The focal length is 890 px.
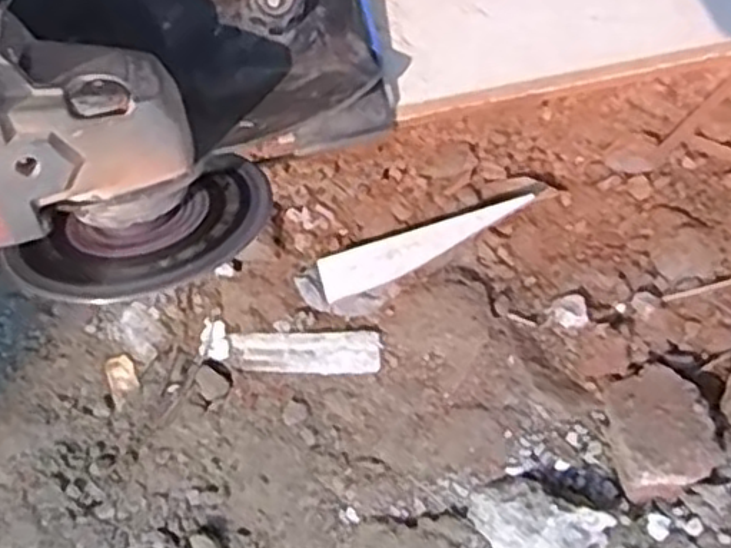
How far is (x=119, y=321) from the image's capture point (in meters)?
0.456

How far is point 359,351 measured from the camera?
0.439 m

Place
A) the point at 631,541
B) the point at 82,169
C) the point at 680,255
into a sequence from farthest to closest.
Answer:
the point at 680,255 → the point at 631,541 → the point at 82,169

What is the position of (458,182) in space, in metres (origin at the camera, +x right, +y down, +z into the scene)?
(0.048, -0.048, 0.461)

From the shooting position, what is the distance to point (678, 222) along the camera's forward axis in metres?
0.455

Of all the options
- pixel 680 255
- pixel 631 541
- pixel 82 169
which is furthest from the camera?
pixel 680 255

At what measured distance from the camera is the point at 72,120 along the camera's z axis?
268 mm

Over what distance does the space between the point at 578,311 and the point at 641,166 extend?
9.0cm

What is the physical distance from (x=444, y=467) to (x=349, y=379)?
63 mm

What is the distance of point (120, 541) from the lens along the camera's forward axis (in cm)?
42.1

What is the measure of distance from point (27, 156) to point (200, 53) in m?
0.101

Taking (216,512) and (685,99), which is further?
(685,99)

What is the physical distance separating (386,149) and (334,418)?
140mm

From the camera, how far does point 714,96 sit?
1.551 feet

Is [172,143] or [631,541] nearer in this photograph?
[172,143]

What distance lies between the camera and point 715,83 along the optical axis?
474 mm

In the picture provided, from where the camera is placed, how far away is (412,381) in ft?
1.424

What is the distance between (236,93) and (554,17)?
13.7 centimetres

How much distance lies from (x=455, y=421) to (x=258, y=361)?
0.104m

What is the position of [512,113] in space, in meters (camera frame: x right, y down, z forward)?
(0.078, -0.084, 0.465)

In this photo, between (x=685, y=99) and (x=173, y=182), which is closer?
(x=173, y=182)

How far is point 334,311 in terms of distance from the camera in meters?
0.451

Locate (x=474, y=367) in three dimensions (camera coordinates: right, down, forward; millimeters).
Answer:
(52, 45, 428)
